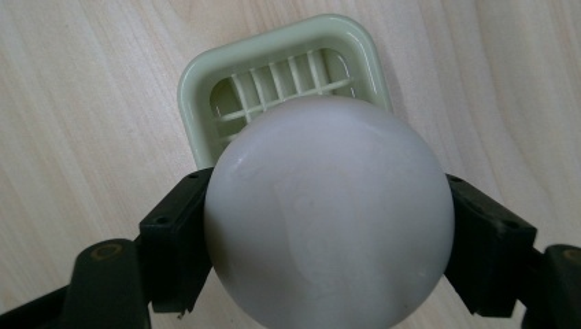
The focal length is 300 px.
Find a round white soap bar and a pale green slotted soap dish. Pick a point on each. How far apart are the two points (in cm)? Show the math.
Round white soap bar: pixel (329, 209), depth ≈ 6.8 cm
Pale green slotted soap dish: pixel (308, 58), depth ≈ 13.4 cm
Gap in the image plane ≈ 5.8 cm
Depth gap = 13.4 - 6.8 = 6.6 cm
Total distance = √(gap in the image plane² + depth gap²) = √(5.8² + 6.6²) = 8.8 cm
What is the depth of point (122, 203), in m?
0.166
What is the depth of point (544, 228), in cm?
15.9
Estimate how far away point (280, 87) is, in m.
0.139
